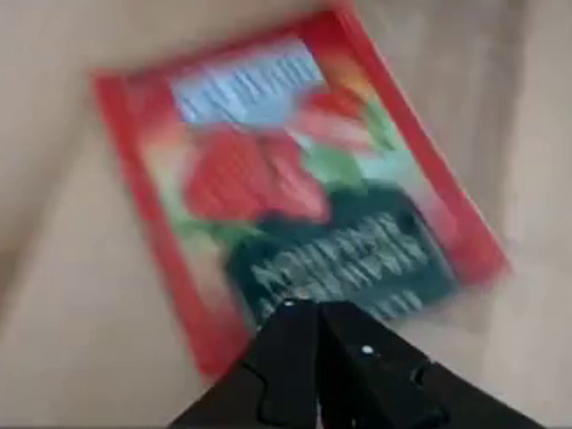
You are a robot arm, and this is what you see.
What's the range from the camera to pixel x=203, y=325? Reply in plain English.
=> 11.1cm from the camera.
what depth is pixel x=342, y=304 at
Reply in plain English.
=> Depth: 10.3cm.
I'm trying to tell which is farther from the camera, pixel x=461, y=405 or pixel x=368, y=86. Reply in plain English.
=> I'd go with pixel x=368, y=86.
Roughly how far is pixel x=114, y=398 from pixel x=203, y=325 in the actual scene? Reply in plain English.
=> My estimate is 2.1cm.
